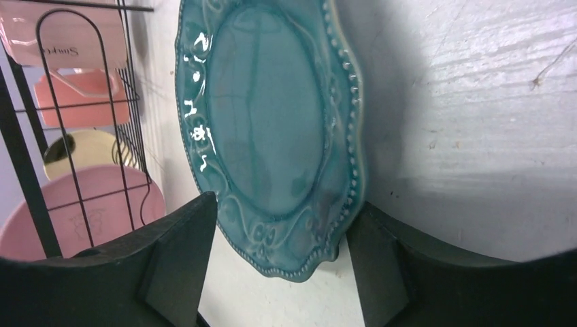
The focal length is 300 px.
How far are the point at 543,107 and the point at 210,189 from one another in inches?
8.61

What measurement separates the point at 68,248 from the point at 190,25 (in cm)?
32.5

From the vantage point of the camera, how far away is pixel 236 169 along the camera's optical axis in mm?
229

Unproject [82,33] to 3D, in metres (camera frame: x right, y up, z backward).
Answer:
(-0.229, 0.145, -0.327)

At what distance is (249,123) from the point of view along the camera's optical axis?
20.1 cm

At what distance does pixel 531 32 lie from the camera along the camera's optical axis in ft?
0.269

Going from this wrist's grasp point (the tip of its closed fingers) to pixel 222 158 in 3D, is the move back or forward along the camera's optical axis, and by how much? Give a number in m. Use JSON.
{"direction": "forward", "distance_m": 0.094}

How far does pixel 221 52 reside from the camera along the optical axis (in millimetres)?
207

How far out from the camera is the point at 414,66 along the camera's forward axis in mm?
111

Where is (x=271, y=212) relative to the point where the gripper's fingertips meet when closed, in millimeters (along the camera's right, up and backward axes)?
(-7, -15, -49)

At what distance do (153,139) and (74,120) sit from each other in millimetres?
105

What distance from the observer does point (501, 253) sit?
0.100 meters

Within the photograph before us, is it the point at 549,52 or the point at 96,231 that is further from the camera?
the point at 96,231

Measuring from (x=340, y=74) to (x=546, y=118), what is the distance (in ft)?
0.208

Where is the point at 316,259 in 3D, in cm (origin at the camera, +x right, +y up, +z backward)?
(1.5, -4.7, -14.4)

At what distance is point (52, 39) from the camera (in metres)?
0.313

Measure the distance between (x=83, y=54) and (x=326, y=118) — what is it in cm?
34.0

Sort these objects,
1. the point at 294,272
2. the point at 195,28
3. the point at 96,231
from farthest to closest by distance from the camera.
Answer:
the point at 96,231 → the point at 195,28 → the point at 294,272

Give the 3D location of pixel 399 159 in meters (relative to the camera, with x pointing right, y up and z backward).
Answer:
(0.047, 0.002, -0.124)

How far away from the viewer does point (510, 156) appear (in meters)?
0.092

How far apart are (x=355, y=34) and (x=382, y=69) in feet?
0.067

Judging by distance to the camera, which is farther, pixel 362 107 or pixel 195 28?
pixel 195 28

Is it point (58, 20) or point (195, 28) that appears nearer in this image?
point (195, 28)

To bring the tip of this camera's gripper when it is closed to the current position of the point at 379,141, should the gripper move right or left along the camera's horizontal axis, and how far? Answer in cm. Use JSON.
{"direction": "right", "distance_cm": 4.4}

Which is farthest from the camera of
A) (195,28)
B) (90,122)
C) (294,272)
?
(90,122)

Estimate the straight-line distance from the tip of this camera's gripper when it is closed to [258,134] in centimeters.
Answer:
6.0

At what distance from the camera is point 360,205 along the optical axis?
0.119m
